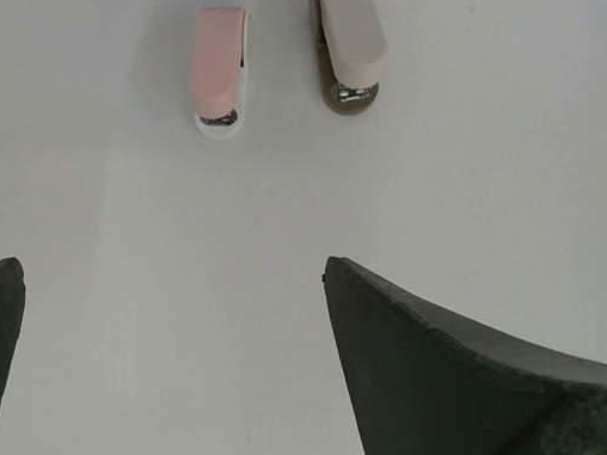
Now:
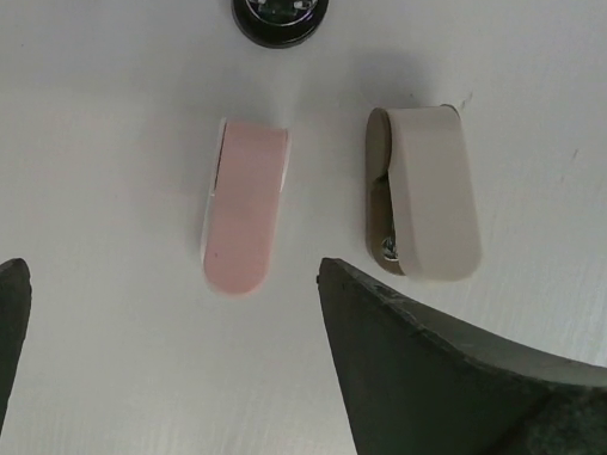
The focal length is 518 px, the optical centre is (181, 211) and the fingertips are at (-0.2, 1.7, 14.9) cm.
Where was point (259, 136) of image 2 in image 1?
[222, 13]
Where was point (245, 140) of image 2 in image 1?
[213, 14]
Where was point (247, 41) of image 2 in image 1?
out of view
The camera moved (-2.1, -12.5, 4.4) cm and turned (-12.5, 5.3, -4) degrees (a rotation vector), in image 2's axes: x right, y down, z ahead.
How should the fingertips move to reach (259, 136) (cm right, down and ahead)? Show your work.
In image 1: (222, 13)
Lens distortion: small
Corrected for the turn = (222, 13) rotated by (12.5, -5.3, 4) degrees = (195, -127)
Parallax in y = -127 - 136 = -263 px
Pixels from centre = -127 - 211 = -338 px
Depth = (focal length × move down - pixels from centre × move ahead) / parallax = (518 × (-12.5) - (-338) × 4.4) / (-263) = (-6475 - (-1487.2)) / (-263) = -4987.8 / (-263) = 19.0 cm
Right of the camera = (x - centre x) × depth / focal length = (259 - 181) × 19.0 / 518 = 2.9 cm
Down from the camera = (y - centre y) × depth / focal length = (136 - 211) × 19.0 / 518 = -2.8 cm
From the fingertips = (right, down, depth) - fingertips = (2.9, -2.8, 19.0) - (-0.2, 1.7, 14.9) = (3.1, -4.5, 4.1) cm
Between the fingers? no
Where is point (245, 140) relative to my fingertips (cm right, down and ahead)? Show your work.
In image 1: (213, 14)
Lens distortion: small
Corrected for the turn = (213, 14) rotated by (12.5, -5.3, 4) degrees = (185, -127)
Parallax in y = -127 - 140 = -267 px
Pixels from centre = -127 - 211 = -338 px
Depth = (focal length × move down - pixels from centre × move ahead) / parallax = (518 × (-12.5) - (-338) × 4.4) / (-267) = (-6475 - (-1487.2)) / (-267) = -4987.8 / (-267) = 18.7 cm
Right of the camera = (x - centre x) × depth / focal length = (245 - 181) × 18.7 / 518 = 2.3 cm
Down from the camera = (y - centre y) × depth / focal length = (140 - 211) × 18.7 / 518 = -2.6 cm
From the fingertips = (right, down, depth) - fingertips = (2.3, -2.6, 18.7) - (-0.2, 1.7, 14.9) = (2.5, -4.3, 3.8) cm
Between the fingers? no
